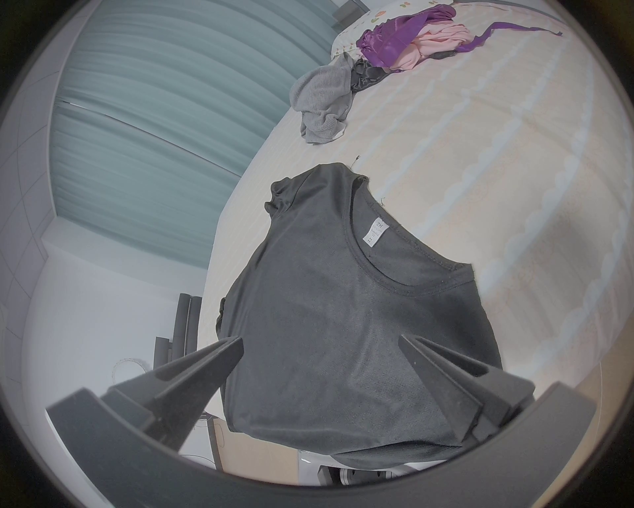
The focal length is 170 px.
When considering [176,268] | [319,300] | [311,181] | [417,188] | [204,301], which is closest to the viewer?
[417,188]

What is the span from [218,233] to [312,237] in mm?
1144

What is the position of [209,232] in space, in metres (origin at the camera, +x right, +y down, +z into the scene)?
(-1.328, -0.267, 1.909)

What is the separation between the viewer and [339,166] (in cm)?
25.8

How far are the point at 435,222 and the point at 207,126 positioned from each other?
5.578ft

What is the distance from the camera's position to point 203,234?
1901mm

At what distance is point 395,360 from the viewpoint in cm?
12.9

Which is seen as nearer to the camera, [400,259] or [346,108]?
[400,259]

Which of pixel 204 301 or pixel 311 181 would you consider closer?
pixel 311 181

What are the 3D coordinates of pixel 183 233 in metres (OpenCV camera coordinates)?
(-1.658, -0.259, 1.797)

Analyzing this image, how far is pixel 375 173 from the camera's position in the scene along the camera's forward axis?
21.5 centimetres

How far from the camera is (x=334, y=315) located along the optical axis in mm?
194

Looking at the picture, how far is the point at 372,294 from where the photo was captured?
0.17 metres

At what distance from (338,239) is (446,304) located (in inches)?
5.78

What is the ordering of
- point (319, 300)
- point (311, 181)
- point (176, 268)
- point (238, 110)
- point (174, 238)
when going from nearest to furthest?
point (319, 300) → point (311, 181) → point (238, 110) → point (174, 238) → point (176, 268)

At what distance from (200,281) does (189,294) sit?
279 millimetres

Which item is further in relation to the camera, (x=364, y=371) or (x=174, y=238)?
(x=174, y=238)

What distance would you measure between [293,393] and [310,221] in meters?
0.26

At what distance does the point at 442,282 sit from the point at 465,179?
4.13 inches

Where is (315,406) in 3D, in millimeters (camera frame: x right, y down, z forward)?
(-1, 182, 163)

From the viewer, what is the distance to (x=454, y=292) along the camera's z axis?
11.2cm

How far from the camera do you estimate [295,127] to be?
1.907 ft

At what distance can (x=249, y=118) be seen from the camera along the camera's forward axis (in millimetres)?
1117
